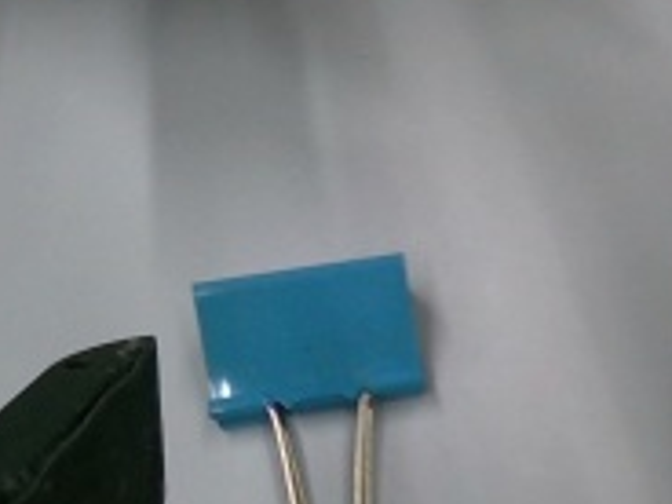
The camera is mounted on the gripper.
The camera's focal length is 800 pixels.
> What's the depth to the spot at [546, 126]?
19.6 cm.
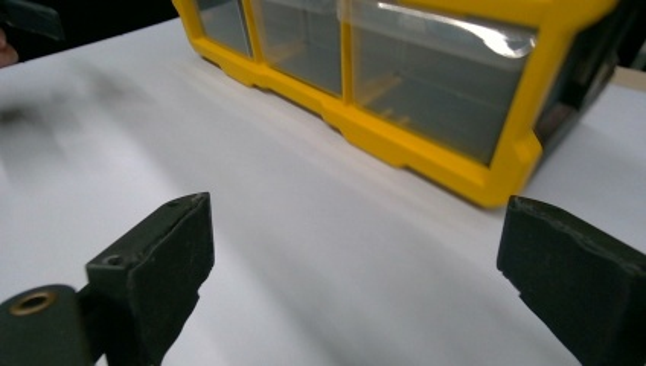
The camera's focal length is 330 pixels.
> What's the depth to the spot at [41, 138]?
30.8 cm.
